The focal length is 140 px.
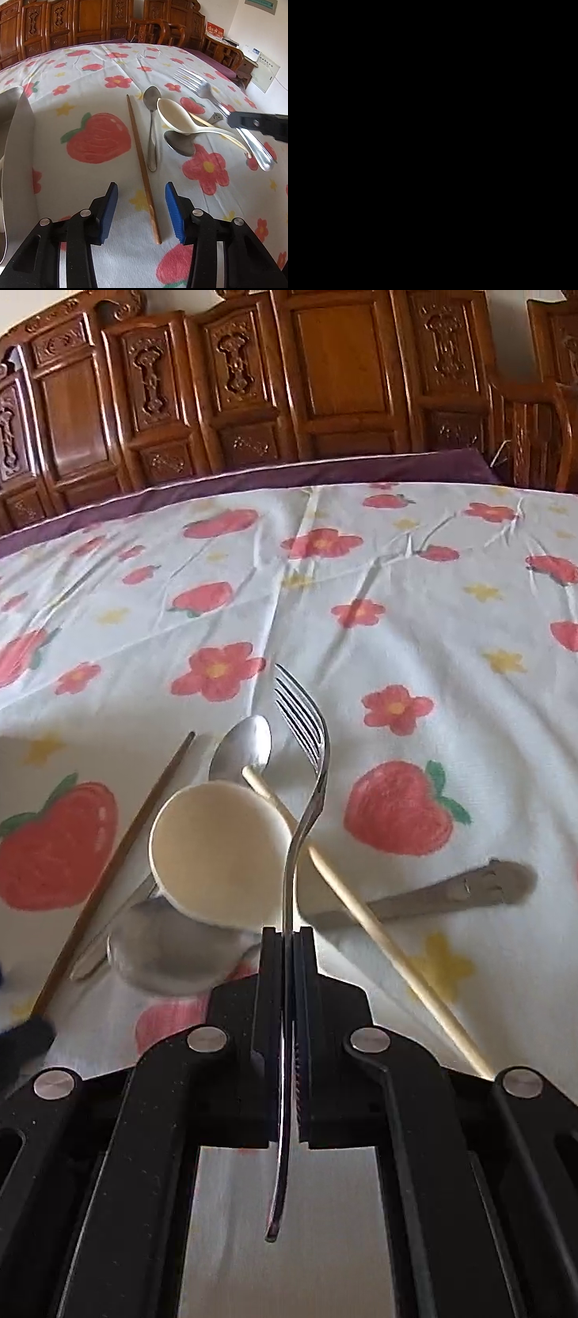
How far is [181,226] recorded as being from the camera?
0.07 meters

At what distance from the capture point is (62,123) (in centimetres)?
16.6

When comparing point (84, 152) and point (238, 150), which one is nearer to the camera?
point (84, 152)

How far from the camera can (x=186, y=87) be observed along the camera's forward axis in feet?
0.91

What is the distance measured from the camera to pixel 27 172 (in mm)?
103

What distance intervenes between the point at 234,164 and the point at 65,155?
0.710ft

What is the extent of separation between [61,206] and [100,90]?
0.618 ft

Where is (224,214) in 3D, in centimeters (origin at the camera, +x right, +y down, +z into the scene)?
(8.9, 7.6, 12.4)

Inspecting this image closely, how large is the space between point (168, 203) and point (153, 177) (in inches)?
1.42

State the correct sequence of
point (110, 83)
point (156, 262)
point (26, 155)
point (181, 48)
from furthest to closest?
point (181, 48)
point (110, 83)
point (26, 155)
point (156, 262)

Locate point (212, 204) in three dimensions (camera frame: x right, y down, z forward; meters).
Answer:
(0.073, 0.064, 0.130)

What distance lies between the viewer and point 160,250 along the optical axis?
0.10 meters

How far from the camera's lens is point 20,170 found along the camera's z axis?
89 mm

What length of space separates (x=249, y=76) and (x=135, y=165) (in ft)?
6.02

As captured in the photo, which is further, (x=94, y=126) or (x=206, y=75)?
(x=206, y=75)

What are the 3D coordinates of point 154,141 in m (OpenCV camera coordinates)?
(0.012, -0.003, 0.170)

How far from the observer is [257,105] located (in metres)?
1.26

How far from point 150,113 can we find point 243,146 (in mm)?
160

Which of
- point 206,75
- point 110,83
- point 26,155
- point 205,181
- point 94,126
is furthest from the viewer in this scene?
point 206,75

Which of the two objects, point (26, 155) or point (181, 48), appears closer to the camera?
point (26, 155)

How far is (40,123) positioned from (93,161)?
105 millimetres

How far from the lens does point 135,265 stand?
0.279ft

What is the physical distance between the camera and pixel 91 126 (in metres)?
0.17
